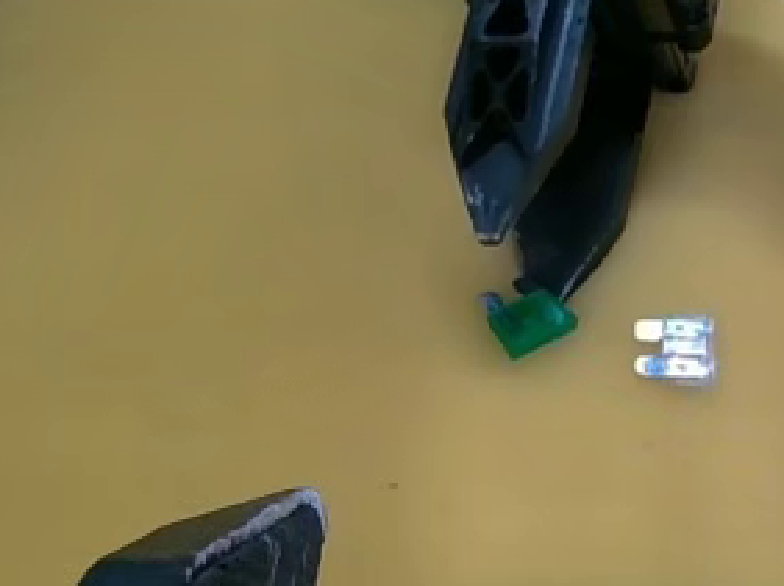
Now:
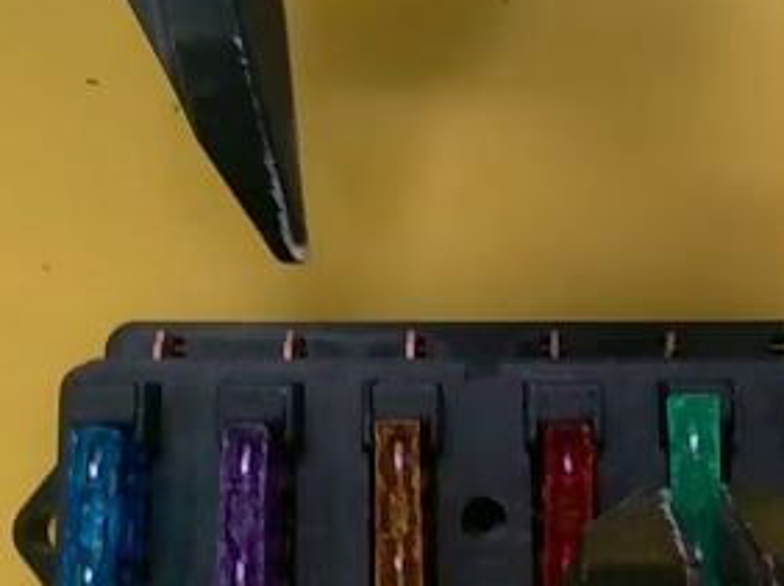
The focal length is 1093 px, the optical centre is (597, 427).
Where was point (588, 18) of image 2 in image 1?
[699, 455]
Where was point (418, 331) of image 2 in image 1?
out of view
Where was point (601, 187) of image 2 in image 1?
[712, 560]
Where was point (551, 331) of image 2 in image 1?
out of view
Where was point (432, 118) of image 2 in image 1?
[605, 514]
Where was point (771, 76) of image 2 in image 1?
out of view
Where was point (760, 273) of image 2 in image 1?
out of view
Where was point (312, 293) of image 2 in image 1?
out of view
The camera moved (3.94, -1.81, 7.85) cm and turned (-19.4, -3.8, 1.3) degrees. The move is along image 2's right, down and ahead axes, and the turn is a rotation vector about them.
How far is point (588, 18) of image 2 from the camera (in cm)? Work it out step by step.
Match in image 1: (699, 455)
Lens distortion: small
Corrected for the turn = (699, 455) rotated by (19.4, 3.8, -1.3) degrees = (777, 68)
Parallax in x = 777 - 588 = 189 px
Pixels from centre = 777 - 597 = 180 px
Depth = (focal length * move right - pixels from centre * move ahead) / parallax = (1093 * 3.94 - 180 * 7.85) / 189 = (4306.42 - 1413) / 189 = 2893.42 / 189 = 15.3 cm
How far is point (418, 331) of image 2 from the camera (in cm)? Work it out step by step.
Match in image 1: out of view, so can't triangulate
Estimated depth: about 14.0 cm
